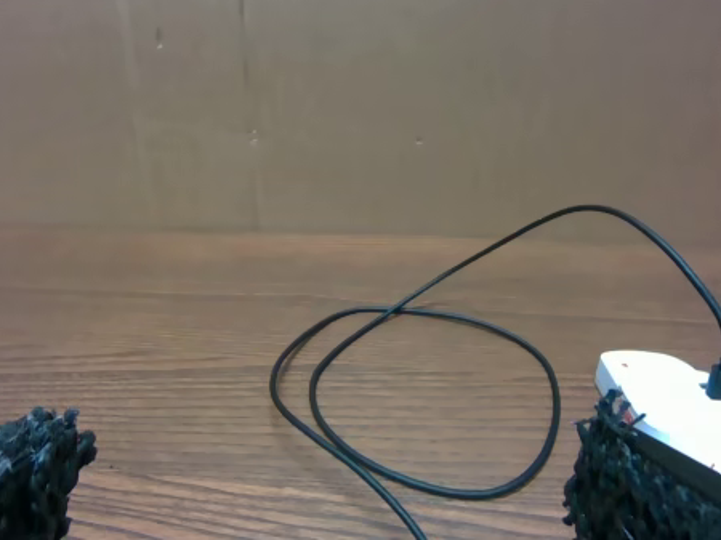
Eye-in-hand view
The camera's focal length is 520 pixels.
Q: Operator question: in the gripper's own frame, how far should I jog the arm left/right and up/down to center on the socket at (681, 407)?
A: Right: 0.191 meters, down: 0.126 meters.
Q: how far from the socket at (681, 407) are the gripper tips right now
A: 0.274 meters.
